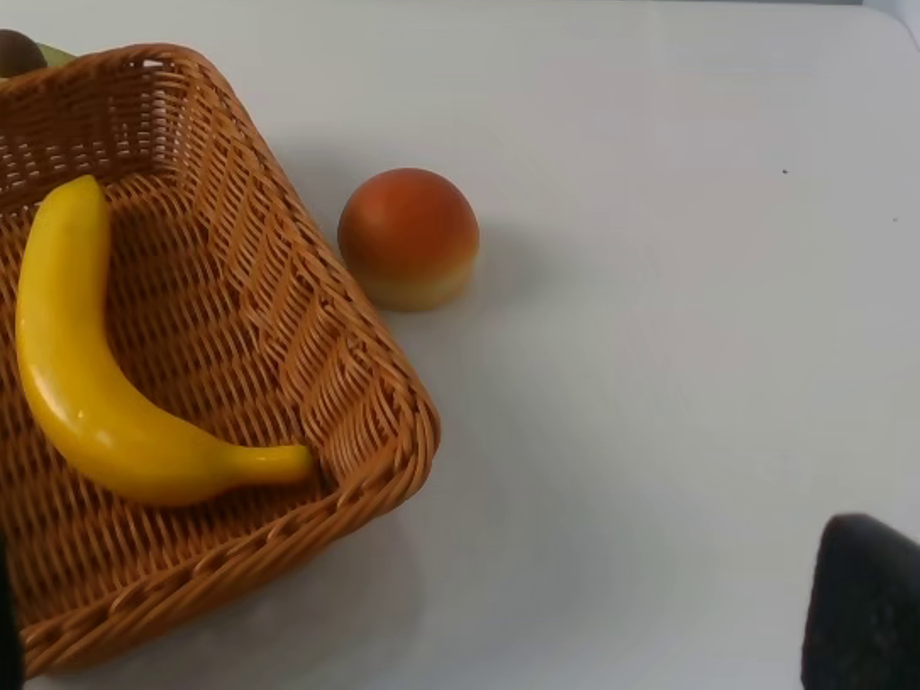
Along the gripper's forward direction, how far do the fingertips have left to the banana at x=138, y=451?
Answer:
24.0 cm
